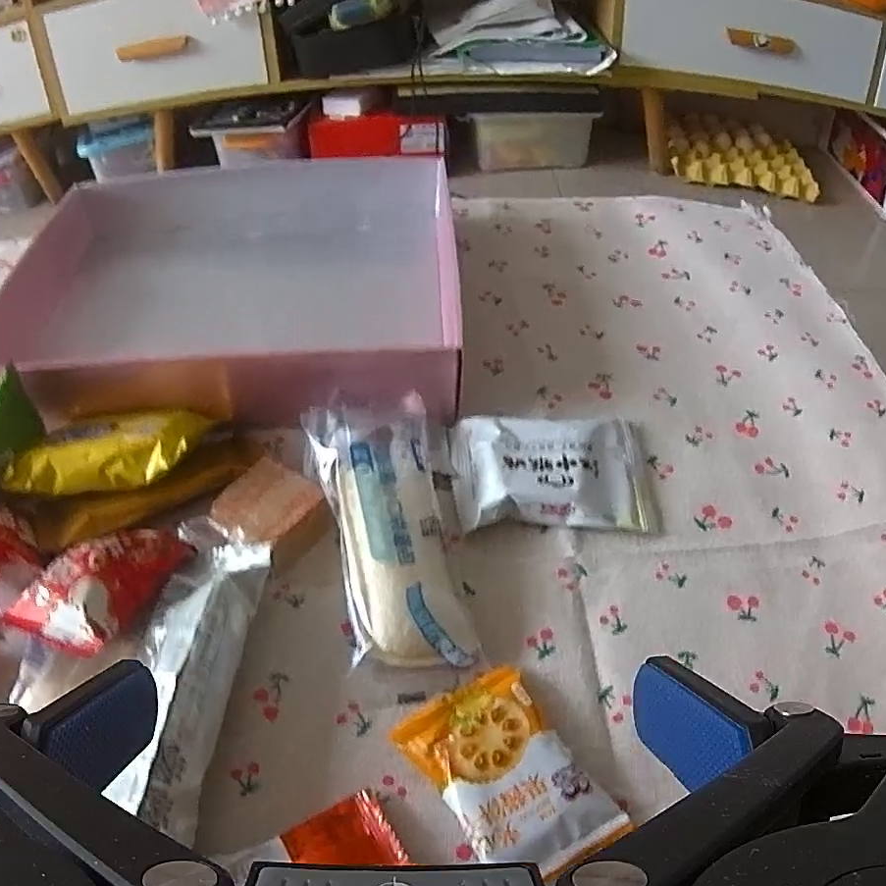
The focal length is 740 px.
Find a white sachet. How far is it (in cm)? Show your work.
Location: (552, 475)
Opposite edges: (451, 474), (647, 477)
Span in pixels = sqrt((647 - 451)^2 + (477 - 474)^2) = 196 px
Actual span: about 8.6 cm
Depth = focal length * actual span / span in pixels = 740 * 8.6 / 196 = 32.5 cm
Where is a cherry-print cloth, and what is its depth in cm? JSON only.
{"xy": [739, 421], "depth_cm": 33.0}
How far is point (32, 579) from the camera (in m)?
0.27
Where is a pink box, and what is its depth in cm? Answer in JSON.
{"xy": [236, 362], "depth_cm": 31.0}
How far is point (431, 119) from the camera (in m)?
1.07
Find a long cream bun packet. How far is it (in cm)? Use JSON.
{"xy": [400, 548], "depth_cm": 26.6}
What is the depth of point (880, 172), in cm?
106.3
